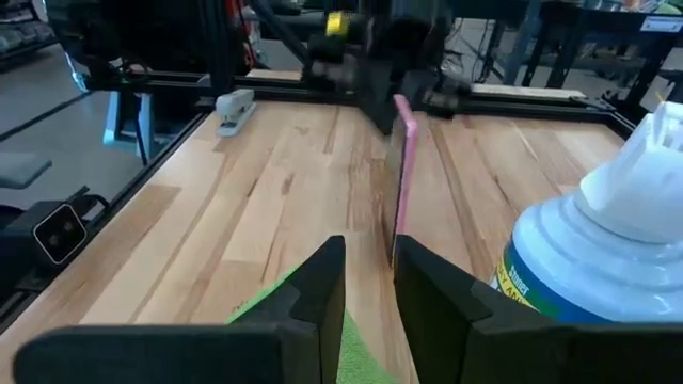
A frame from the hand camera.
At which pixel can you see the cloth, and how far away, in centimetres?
x=358, y=360, 20.6 cm
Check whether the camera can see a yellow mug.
no
